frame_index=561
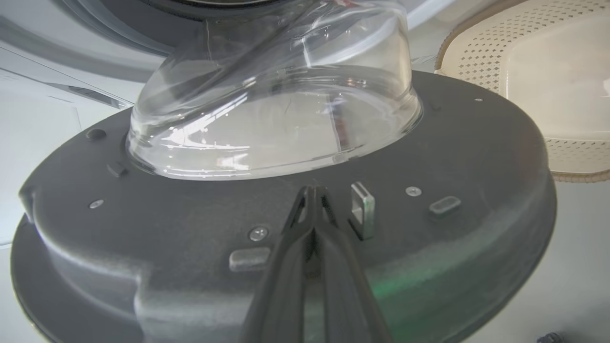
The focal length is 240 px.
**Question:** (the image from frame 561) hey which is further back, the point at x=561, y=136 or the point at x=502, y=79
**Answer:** The point at x=502, y=79

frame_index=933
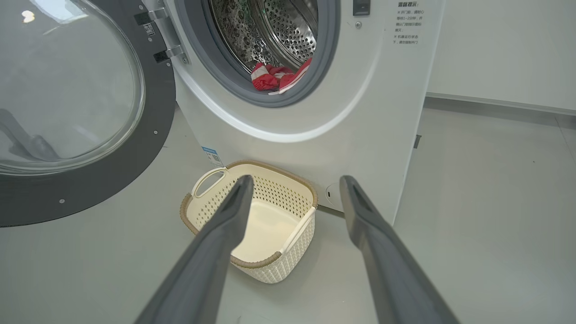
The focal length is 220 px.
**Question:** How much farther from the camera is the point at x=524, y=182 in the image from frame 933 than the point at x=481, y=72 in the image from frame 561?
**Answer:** 18.8 cm

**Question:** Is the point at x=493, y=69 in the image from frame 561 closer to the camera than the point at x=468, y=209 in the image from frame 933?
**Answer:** Yes

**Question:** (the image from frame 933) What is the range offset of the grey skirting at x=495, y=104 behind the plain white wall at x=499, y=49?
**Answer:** 10.0 cm

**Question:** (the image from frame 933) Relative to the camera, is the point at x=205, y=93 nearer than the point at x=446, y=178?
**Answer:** Yes

